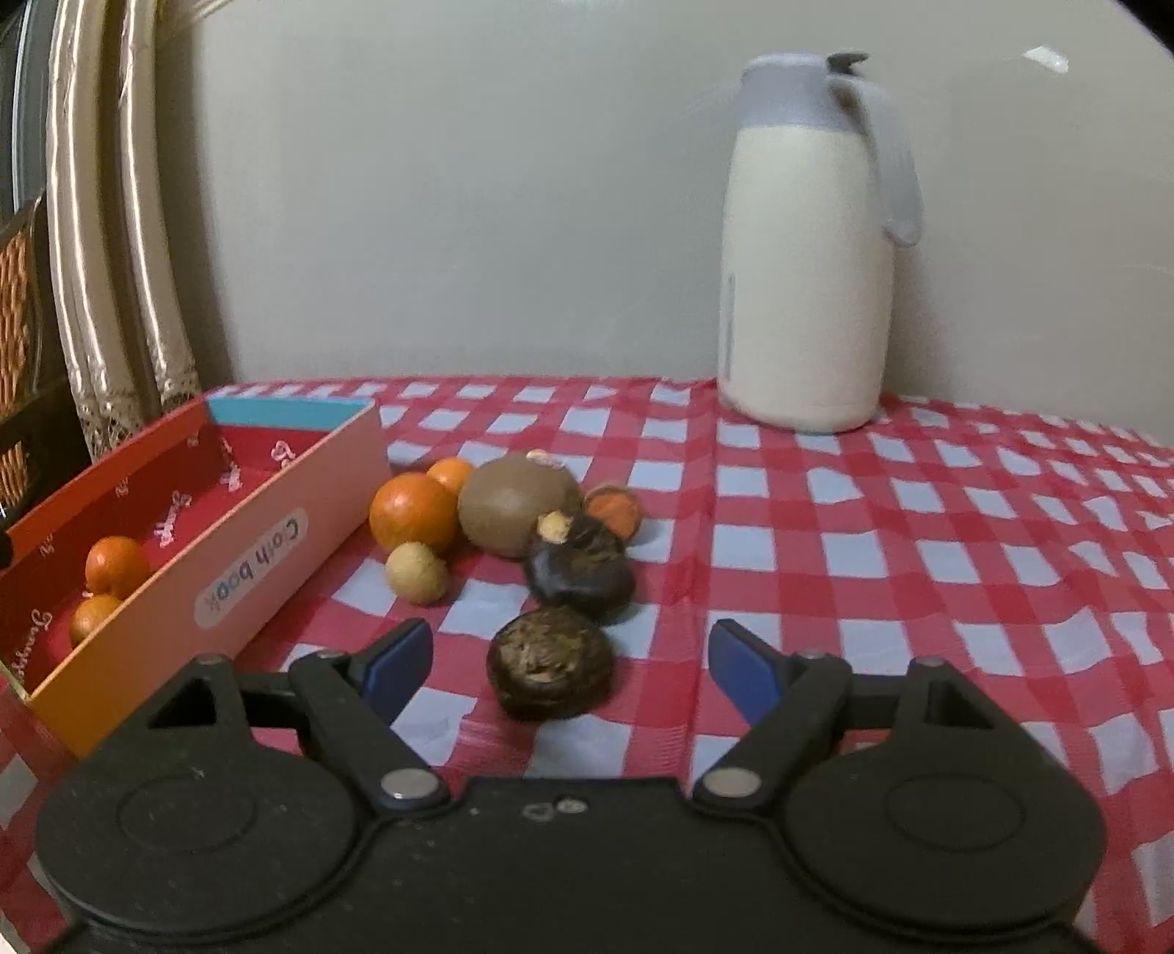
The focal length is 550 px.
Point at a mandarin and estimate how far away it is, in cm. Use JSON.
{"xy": [413, 508], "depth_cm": 23.6}
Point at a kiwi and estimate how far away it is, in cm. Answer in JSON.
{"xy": [503, 501], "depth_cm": 23.7}
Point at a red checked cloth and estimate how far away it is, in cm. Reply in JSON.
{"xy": [1000, 544], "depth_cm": 22.9}
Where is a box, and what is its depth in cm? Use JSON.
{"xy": [205, 508], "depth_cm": 30.5}
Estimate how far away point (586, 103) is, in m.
0.385
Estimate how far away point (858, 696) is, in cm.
7.8
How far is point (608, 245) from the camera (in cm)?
44.9
